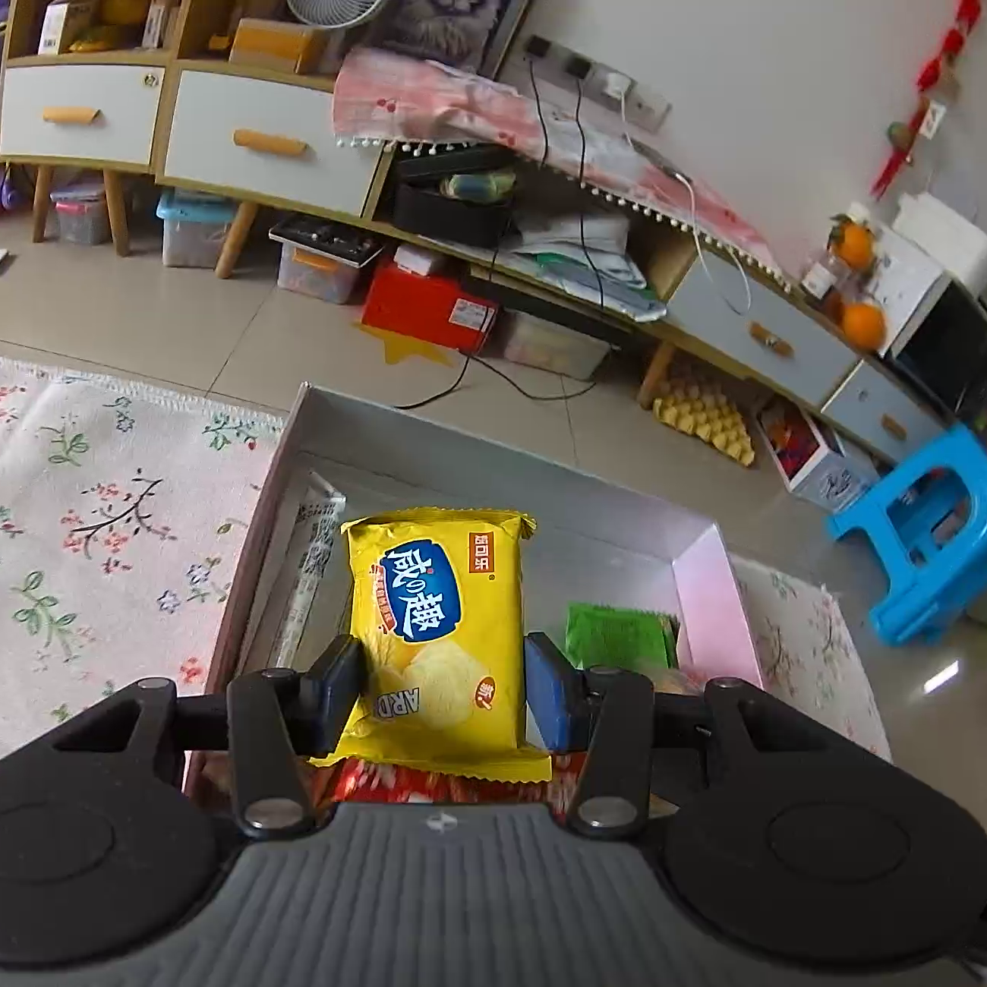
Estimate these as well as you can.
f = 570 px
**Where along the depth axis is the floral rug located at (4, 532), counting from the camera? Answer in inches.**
Around 7.6 in.

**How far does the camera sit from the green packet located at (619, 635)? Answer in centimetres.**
Around 22.7 cm.

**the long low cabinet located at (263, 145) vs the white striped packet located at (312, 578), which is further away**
The long low cabinet.

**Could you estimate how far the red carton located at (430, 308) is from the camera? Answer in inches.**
Around 36.4 in.

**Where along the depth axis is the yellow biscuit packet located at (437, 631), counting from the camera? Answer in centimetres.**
Around 14.1 cm.

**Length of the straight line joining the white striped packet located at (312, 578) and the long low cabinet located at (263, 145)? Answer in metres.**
Around 0.800 m.

